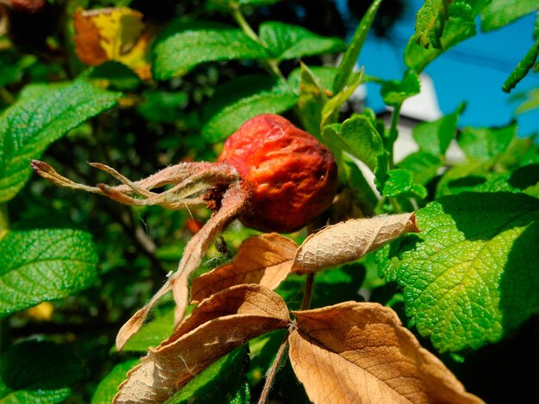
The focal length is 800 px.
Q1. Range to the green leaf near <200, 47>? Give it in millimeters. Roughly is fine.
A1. About 204mm

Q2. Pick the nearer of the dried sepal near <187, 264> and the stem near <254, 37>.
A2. The dried sepal

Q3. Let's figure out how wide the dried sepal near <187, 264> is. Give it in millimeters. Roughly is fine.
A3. About 3mm

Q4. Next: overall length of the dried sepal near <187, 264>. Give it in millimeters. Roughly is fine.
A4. About 38mm

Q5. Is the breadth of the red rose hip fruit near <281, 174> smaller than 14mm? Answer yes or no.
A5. No

